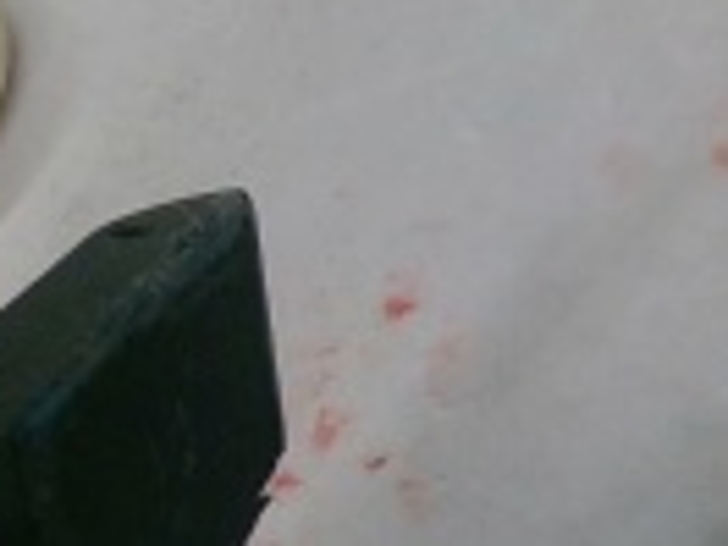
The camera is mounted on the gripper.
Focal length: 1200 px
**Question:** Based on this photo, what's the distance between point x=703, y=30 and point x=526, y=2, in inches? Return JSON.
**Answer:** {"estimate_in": 1.1}

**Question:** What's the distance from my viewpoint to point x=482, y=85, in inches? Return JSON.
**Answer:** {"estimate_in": 6.6}

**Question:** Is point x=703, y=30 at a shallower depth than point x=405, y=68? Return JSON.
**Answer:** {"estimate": true}

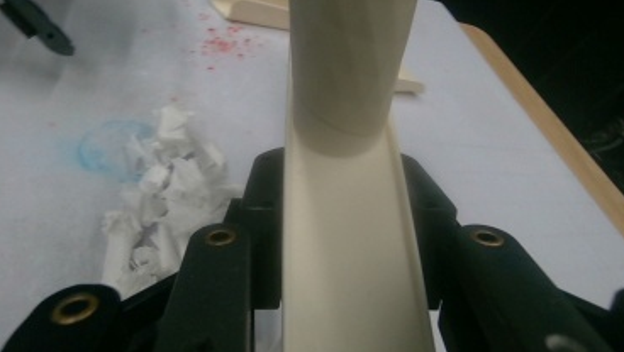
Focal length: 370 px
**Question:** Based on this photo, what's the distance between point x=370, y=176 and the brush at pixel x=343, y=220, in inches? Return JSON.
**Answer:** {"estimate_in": 0.6}

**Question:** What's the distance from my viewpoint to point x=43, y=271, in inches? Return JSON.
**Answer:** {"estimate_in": 6.1}

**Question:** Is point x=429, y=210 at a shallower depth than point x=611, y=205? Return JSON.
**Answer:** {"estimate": true}

